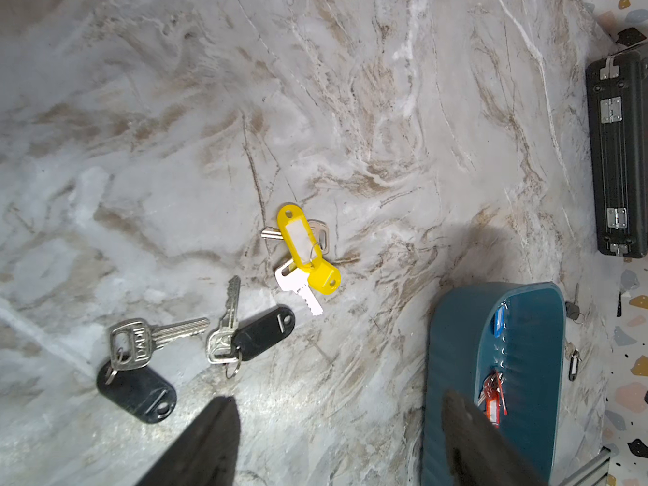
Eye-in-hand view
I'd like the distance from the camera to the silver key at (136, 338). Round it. approximately 7 inches
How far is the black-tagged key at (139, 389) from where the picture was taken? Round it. approximately 7 inches
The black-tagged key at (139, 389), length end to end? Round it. approximately 2 inches
